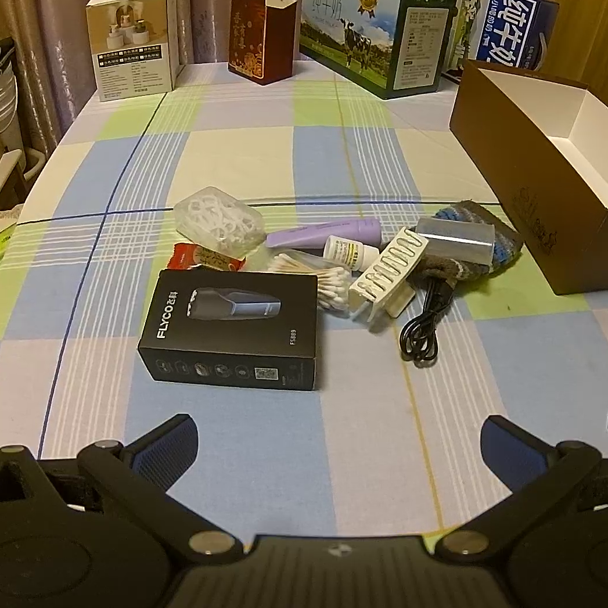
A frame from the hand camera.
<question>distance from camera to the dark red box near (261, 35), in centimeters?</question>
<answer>I'd say 56.9 centimeters.</answer>
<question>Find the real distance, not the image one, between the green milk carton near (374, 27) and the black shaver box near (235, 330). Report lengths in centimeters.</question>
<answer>~54.8 centimeters</answer>
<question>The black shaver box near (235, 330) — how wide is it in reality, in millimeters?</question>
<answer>Best guess: 85 millimeters.</answer>
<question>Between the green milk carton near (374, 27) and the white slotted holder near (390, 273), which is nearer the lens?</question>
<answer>Should be the white slotted holder.</answer>
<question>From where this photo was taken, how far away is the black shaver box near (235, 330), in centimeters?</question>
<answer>29.4 centimeters from the camera.</answer>
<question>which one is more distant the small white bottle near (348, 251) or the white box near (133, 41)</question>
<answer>The white box, I'd say.</answer>
